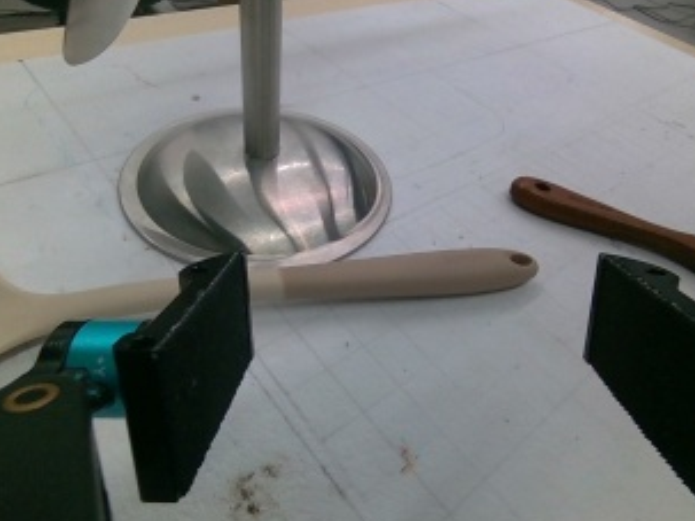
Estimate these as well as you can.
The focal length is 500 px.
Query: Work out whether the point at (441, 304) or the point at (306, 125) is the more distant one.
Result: point at (306, 125)
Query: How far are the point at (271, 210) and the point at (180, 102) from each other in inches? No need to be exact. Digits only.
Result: 5
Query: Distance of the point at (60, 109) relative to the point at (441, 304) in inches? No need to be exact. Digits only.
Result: 10
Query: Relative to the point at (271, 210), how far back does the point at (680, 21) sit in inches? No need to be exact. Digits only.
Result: 86
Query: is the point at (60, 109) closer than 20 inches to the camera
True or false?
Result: True.
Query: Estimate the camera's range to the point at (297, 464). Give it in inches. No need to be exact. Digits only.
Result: 7
